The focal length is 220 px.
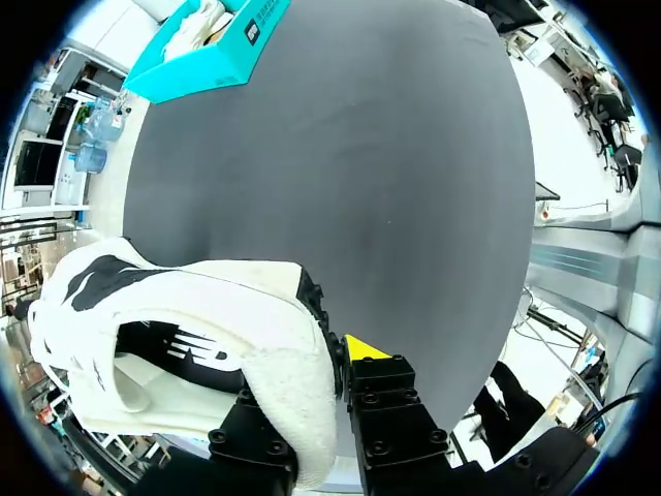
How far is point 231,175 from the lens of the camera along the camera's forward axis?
13.66 inches

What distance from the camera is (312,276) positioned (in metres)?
0.361

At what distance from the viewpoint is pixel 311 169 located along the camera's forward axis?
34.0 cm

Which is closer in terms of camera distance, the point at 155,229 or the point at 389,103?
the point at 389,103

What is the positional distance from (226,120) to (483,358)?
0.749 metres

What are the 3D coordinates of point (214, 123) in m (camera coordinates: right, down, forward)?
(-0.229, -0.259, 0.336)

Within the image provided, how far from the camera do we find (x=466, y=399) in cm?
38.4

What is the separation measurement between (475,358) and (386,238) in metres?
0.351

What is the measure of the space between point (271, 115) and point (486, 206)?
43.5cm

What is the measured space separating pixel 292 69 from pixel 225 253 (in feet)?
1.263

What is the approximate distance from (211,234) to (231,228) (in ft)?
0.153

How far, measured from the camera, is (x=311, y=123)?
0.329 metres

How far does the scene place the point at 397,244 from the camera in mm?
347

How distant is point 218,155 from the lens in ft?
1.127

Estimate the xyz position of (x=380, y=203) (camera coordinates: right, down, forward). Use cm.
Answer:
(8.3, -8.1, 34.1)

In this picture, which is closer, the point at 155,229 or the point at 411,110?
the point at 411,110

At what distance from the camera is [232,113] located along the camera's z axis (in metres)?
0.332

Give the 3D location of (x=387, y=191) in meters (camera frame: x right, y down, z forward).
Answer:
(0.096, -0.100, 0.338)

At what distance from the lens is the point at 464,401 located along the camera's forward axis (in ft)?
1.263

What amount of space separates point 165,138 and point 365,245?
49.8cm
